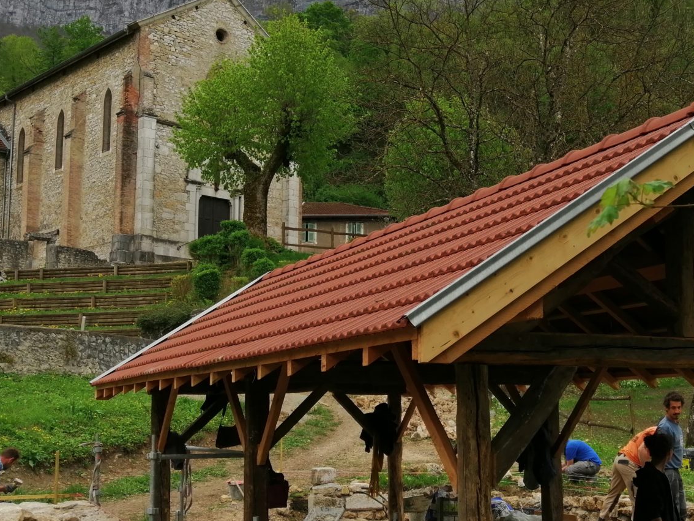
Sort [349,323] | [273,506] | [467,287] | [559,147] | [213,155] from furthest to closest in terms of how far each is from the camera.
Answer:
[213,155] → [559,147] → [273,506] → [349,323] → [467,287]

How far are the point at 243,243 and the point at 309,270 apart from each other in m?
23.7

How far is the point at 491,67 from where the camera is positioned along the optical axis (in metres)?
22.4

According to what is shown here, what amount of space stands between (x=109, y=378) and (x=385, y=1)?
14.3 metres

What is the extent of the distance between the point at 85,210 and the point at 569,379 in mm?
39263

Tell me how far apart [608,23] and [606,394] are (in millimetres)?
11160

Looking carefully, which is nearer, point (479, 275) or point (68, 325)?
point (479, 275)

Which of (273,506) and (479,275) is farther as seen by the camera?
(273,506)

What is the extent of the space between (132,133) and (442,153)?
1910cm

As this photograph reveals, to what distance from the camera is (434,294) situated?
4.46 meters

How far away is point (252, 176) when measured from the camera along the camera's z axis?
38.0m

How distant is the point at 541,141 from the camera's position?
852 inches

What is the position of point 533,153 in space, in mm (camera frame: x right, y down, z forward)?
(4355, -2496, 21159)

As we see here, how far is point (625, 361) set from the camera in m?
5.52

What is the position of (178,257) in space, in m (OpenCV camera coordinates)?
(-7.07, -0.11, 39.55)

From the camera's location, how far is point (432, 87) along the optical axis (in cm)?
2253

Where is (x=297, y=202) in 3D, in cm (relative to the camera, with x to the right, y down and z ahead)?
(-225, -267, 4270)

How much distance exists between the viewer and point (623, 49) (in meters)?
22.2

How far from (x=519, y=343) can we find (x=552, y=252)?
66 cm

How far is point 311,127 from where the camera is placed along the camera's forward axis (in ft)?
121

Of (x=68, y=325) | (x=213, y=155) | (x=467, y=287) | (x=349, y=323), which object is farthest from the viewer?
(x=213, y=155)

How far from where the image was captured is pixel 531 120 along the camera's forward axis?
2144 centimetres

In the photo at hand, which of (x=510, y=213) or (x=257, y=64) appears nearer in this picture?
(x=510, y=213)
